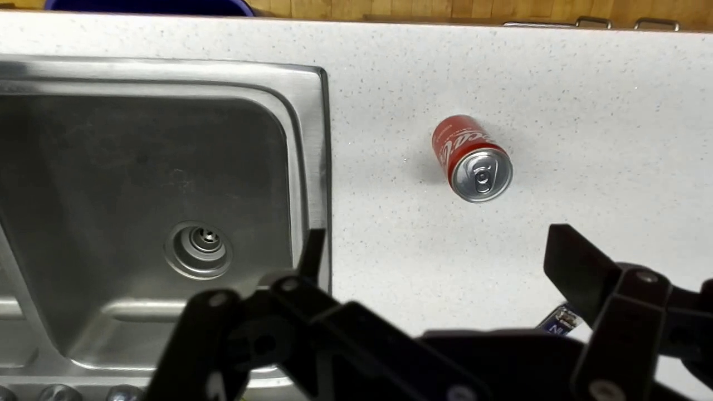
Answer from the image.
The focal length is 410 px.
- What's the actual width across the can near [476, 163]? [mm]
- Approximately 56mm.
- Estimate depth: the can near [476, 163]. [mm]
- Approximately 366mm.
